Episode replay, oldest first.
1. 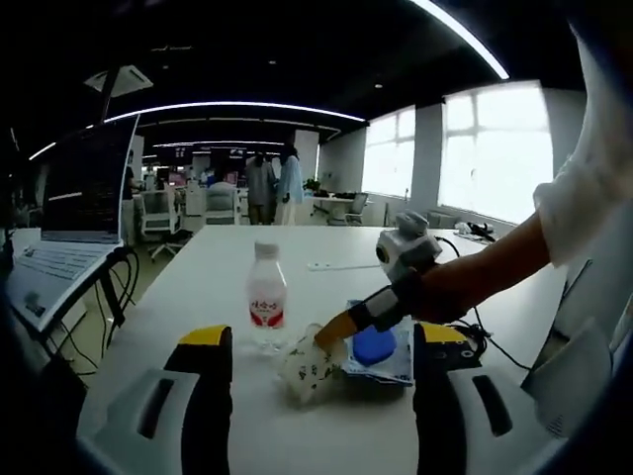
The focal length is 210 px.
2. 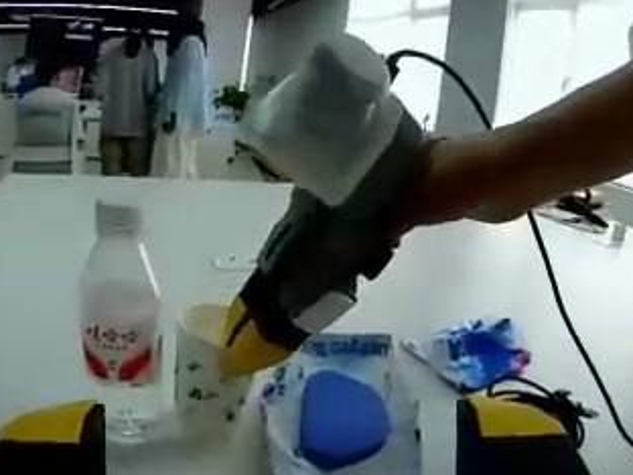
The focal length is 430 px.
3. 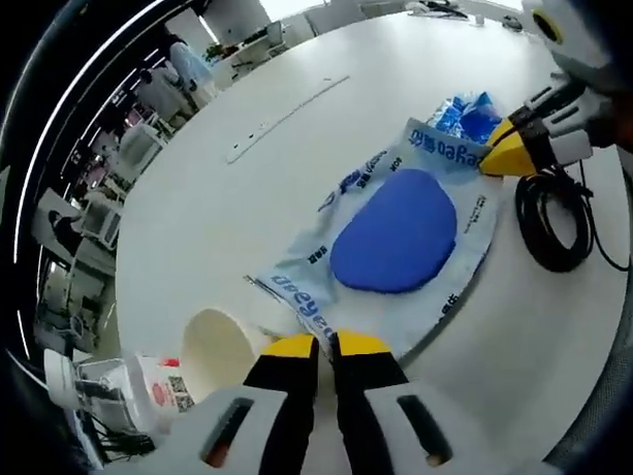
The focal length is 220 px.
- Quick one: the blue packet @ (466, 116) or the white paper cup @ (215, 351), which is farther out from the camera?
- The blue packet
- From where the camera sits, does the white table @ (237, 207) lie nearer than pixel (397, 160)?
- No
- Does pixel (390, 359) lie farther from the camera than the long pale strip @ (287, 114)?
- No
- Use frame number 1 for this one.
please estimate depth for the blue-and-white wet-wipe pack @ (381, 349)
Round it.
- About 0.3m
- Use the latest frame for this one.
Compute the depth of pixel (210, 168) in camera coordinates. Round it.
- About 0.4m
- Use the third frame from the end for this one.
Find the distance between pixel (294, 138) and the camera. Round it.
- About 5.8m
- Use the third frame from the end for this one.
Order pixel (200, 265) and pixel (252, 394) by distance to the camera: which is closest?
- Pixel (252, 394)
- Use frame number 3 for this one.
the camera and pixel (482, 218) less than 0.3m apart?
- Yes
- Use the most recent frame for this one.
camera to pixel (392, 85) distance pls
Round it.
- About 0.3m
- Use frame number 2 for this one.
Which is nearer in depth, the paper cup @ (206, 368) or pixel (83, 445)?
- Pixel (83, 445)
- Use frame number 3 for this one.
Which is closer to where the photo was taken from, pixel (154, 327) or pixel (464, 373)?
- Pixel (464, 373)
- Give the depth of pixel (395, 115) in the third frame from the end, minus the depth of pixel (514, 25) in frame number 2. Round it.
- 1.1m
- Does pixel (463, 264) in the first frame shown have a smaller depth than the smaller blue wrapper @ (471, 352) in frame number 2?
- Yes
